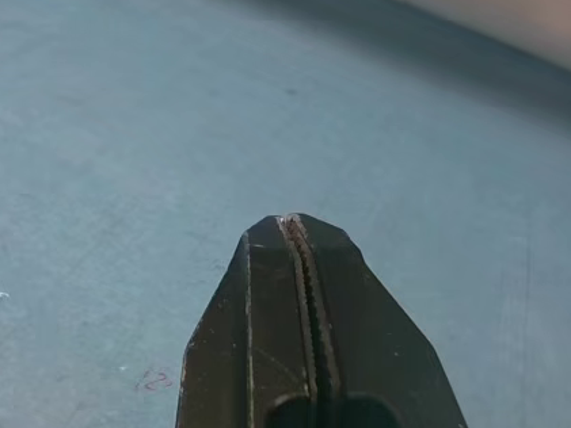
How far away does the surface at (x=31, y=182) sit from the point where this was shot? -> 24.6 cm.
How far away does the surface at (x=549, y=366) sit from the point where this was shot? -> 26.8 cm.
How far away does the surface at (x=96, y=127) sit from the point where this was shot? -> 28.8 cm.
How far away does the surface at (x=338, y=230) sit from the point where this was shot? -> 9.0 cm.
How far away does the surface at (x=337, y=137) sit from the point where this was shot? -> 35.7 cm.
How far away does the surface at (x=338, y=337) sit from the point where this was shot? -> 7.0 cm.
